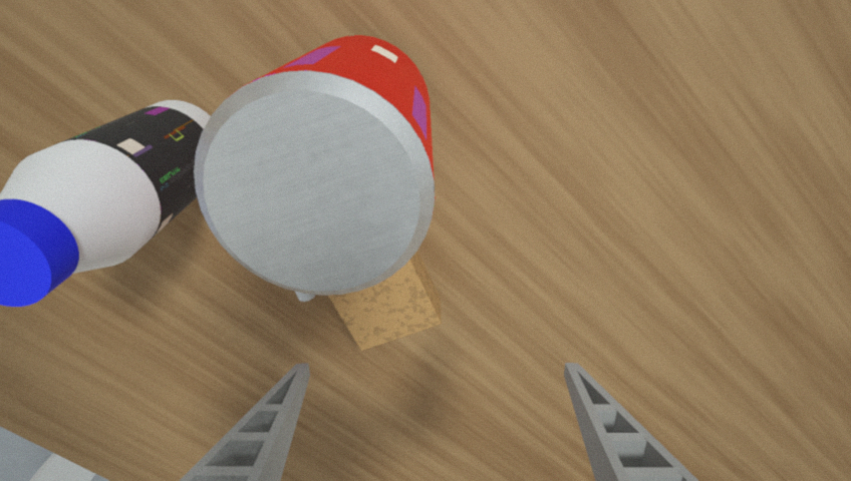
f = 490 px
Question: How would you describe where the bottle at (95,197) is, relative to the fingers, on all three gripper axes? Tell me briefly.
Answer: The fingertips need to go 11.2 cm to the left, 4.5 cm up and 3.0 cm forward.

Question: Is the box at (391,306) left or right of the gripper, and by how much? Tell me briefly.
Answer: Should be 2.3 cm to the left.

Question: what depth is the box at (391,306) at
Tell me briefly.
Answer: It's roughly 26.0 cm from the lens.

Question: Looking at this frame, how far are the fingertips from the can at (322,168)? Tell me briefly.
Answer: 7.0 cm, roughly.

